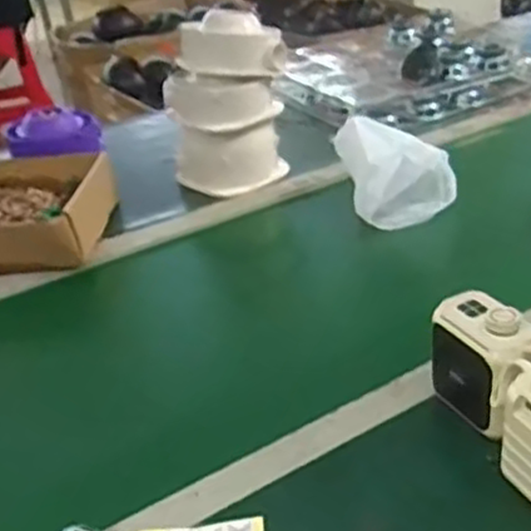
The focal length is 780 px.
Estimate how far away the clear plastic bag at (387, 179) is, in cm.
98.3
